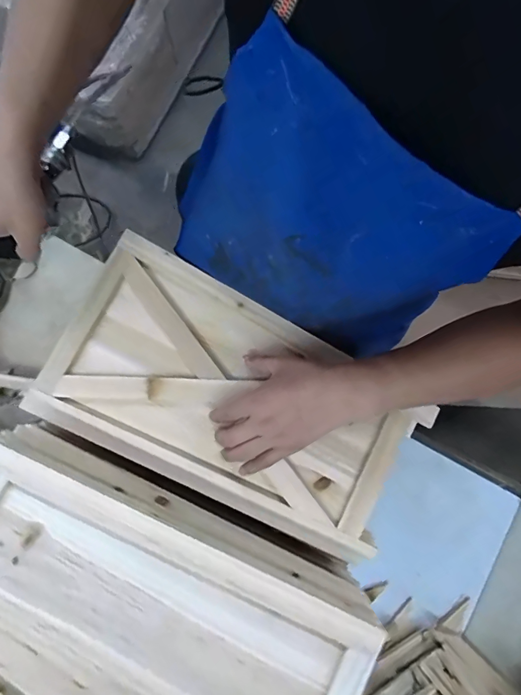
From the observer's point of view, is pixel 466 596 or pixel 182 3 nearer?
pixel 466 596

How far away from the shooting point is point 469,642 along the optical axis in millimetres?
661

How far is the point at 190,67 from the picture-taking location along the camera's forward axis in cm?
152.1

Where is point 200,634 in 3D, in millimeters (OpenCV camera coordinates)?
(-60, 287, 402)

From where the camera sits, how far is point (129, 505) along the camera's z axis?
422 mm

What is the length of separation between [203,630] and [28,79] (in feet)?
1.809

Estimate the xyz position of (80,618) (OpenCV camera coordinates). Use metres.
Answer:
(-0.180, 0.271, 0.402)

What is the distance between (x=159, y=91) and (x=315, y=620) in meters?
1.636

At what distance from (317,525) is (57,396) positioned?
346 mm

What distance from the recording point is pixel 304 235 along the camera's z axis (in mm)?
333

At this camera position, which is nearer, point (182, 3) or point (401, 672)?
point (401, 672)

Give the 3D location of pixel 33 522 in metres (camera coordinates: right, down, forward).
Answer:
(-0.232, 0.179, 0.411)

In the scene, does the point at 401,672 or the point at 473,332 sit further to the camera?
the point at 401,672

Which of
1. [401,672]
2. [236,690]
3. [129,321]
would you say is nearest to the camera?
[236,690]

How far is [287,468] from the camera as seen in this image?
1.641 feet

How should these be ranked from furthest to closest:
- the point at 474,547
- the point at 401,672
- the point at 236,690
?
the point at 474,547
the point at 401,672
the point at 236,690

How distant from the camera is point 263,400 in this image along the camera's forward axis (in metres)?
0.416

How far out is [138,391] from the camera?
49.1 centimetres

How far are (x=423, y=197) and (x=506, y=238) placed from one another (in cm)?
6.5

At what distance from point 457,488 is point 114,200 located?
138.5cm

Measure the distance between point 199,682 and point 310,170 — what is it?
0.468 meters

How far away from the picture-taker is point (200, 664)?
39.2 centimetres

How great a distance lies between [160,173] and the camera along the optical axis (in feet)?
4.830
